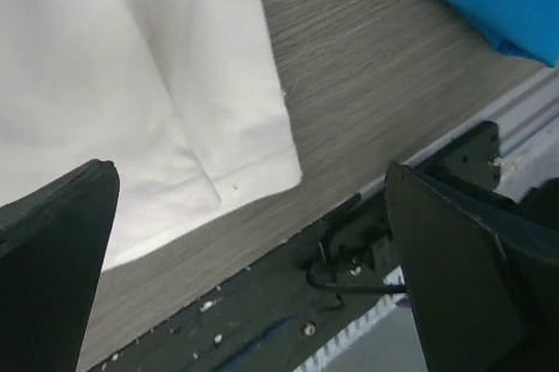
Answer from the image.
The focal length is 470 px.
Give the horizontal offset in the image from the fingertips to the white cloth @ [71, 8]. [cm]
left 8.0
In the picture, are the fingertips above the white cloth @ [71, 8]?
no
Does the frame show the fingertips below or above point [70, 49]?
below
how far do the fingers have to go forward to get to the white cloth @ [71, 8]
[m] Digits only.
0.088
